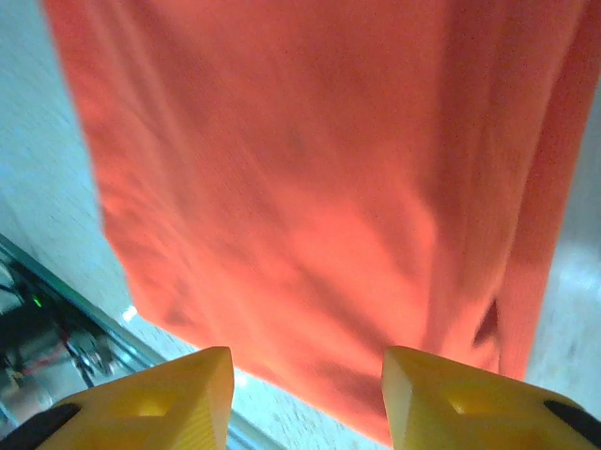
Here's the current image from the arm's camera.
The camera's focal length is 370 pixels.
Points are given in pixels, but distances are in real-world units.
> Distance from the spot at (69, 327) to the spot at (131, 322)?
Straight line: 14.8 centimeters.
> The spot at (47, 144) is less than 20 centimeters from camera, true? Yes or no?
No.
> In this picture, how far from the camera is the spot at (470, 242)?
The depth is 11.9 centimeters.
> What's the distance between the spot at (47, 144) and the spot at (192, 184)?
About 17.7 centimeters, straight-line.
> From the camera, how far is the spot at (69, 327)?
I'd estimate 41.1 centimeters.
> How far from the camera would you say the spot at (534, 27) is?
About 8.9 centimeters.
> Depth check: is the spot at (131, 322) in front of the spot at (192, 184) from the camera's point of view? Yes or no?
No.
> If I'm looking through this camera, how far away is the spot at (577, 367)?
Roughly 11.7 centimeters from the viewpoint.
